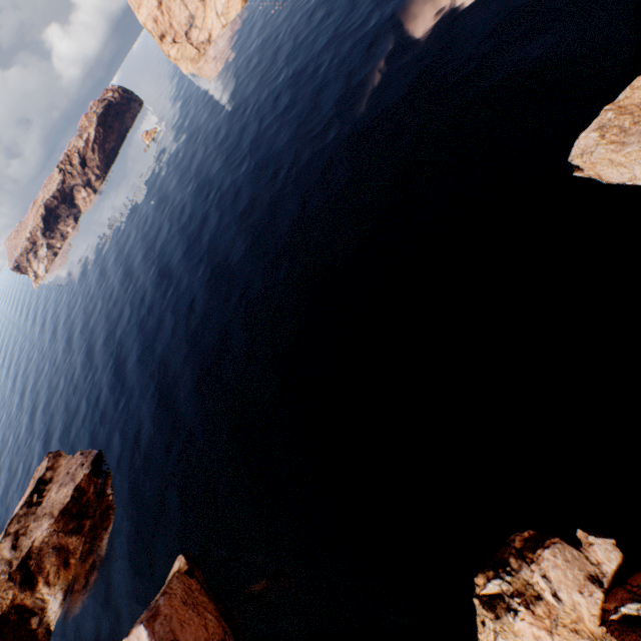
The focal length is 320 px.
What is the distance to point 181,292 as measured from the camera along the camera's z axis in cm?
5353

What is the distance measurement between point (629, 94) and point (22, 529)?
80013 mm

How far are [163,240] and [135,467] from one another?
44791mm

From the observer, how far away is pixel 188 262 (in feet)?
184

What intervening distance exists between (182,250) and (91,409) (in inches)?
1330

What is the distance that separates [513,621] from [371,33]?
6315cm

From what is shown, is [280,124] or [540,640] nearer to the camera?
[540,640]

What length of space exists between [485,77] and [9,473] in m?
116

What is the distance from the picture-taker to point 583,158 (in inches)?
845

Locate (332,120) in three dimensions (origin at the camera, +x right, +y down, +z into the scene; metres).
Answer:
(1.58, -27.41, 43.97)

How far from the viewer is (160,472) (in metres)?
39.3

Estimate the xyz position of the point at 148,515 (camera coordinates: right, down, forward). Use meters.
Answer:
(-20.25, 22.96, 37.78)

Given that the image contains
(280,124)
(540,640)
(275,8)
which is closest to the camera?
(540,640)

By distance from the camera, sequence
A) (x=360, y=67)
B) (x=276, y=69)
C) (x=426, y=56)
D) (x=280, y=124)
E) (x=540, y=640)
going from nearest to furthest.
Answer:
(x=540, y=640)
(x=426, y=56)
(x=360, y=67)
(x=280, y=124)
(x=276, y=69)

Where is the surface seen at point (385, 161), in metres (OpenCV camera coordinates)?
(6.96, -17.10, 34.53)

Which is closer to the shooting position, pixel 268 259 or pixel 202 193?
pixel 268 259

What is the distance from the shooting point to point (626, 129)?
2002 centimetres

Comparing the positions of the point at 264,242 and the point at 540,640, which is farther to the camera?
the point at 264,242

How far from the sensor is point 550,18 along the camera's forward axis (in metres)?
28.1

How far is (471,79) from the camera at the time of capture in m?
31.2

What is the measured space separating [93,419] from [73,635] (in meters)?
29.6

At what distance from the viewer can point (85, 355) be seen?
72.1 metres

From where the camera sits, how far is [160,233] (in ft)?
231
